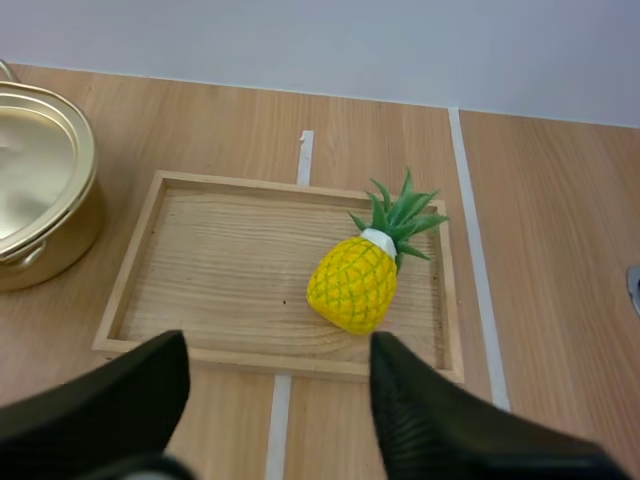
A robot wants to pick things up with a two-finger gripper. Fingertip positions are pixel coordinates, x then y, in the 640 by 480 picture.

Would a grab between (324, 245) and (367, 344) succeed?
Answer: Yes

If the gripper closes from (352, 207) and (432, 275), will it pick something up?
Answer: Yes

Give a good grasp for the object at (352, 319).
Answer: [[351, 216], [433, 267]]

